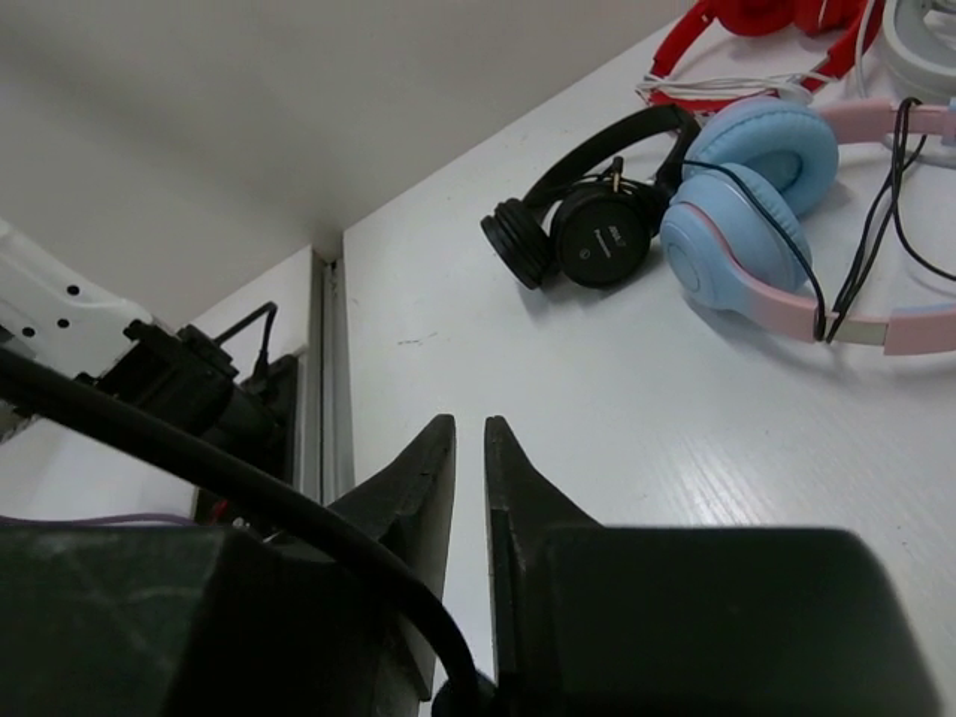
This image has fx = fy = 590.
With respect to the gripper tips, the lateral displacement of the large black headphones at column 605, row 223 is eight centimetres right.
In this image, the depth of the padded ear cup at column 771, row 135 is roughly thirty-three centimetres.
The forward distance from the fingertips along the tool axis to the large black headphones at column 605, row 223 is twenty-four centimetres.
